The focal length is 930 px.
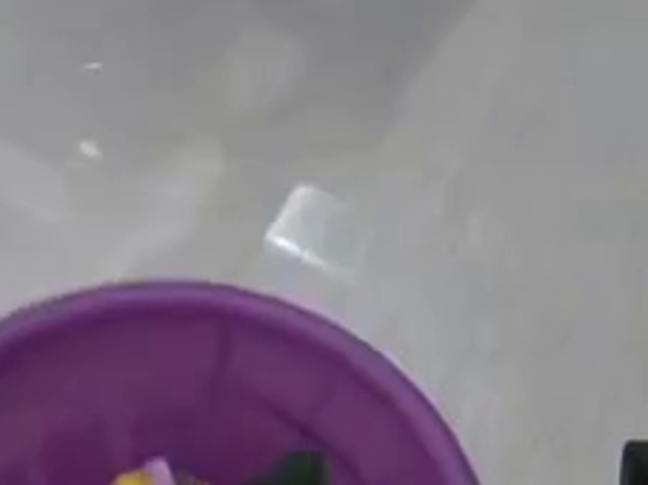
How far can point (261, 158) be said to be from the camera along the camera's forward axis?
44.2cm

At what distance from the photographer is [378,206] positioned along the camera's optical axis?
0.440 m

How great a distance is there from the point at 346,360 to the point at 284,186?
0.634 ft

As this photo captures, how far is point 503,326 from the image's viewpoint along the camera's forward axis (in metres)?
0.419

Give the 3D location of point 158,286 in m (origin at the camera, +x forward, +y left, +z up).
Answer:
(0.252, 0.044, -0.012)

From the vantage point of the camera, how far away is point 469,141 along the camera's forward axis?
1.542 ft

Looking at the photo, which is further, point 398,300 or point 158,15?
point 158,15

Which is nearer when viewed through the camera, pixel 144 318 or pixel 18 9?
pixel 144 318

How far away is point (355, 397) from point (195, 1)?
28.7 centimetres

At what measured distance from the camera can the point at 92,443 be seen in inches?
11.00

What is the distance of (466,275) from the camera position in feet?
1.407

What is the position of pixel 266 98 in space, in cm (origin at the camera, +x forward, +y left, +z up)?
(46.1, 2.7, 6.9)

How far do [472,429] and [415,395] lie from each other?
0.494ft

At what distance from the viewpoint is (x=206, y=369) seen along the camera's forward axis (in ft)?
0.887

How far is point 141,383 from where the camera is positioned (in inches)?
10.62

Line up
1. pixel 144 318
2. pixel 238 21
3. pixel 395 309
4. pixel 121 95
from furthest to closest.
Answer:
pixel 238 21
pixel 121 95
pixel 395 309
pixel 144 318

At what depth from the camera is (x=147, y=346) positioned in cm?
26.0

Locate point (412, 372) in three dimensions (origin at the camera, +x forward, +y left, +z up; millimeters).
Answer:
(399, -39, -57)

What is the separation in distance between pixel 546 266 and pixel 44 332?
10.49 inches

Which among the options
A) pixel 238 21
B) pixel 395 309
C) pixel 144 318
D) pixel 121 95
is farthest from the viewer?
pixel 238 21

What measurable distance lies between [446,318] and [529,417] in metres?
0.058

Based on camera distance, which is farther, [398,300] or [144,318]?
[398,300]

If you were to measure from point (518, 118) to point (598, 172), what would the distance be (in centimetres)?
5.0
